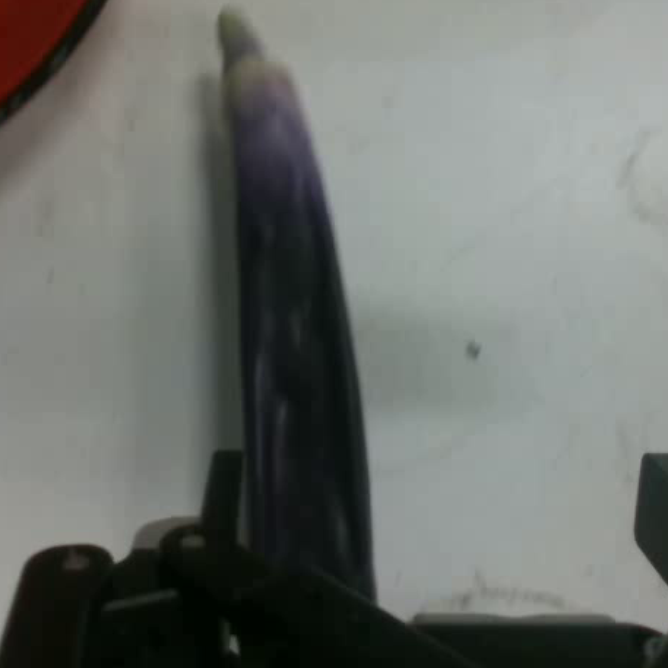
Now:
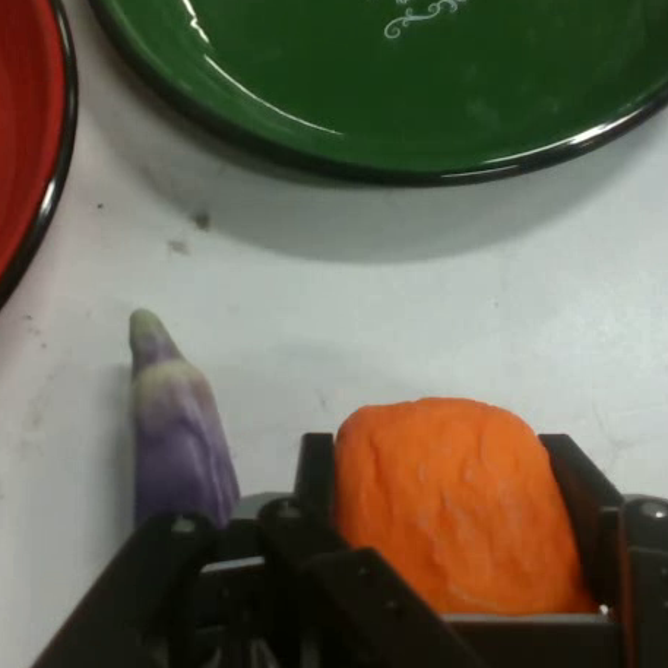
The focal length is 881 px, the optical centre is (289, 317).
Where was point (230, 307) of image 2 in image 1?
[296, 23]
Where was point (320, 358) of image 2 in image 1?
[380, 69]
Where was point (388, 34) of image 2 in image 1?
out of view
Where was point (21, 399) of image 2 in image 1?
[113, 107]
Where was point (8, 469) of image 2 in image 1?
[108, 167]
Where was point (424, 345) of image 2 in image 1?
[474, 56]
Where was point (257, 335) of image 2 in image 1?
[323, 48]
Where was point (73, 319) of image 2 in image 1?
[153, 34]
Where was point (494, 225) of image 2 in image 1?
out of view
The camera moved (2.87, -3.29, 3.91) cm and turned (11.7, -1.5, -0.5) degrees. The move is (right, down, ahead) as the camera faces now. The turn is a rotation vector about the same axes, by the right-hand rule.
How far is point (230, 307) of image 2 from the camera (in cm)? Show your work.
Same point in image 1: (296, 23)
Lens distortion: small
Without the rotation = (296, 23) rotated by (-11.7, 1.5, 0.5) degrees = (320, 213)
Disparity in y = 213 - 307 = -94 px
Pixels from centre = 213 - 317 = -104 px
Depth = (focal length * move down - pixels from centre * move ahead) / disparity = (881 * (-3.29) - (-104) * 3.91) / (-94) = (-2898.49 - (-406.64)) / (-94) = -2491.85 / (-94) = 26.5 cm
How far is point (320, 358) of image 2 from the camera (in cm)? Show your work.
Same point in image 1: (380, 69)
Lens distortion: small
Without the rotation = (380, 69) rotated by (-11.7, 1.5, 0.5) degrees = (401, 255)
Disparity in y = 255 - 358 = -103 px
Pixels from centre = 255 - 317 = -62 px
Depth = (focal length * move down - pixels from centre * move ahead) / disparity = (881 * (-3.29) - (-62) * 3.91) / (-103) = (-2898.49 - (-242.42)) / (-103) = -2656.07 / (-103) = 25.8 cm
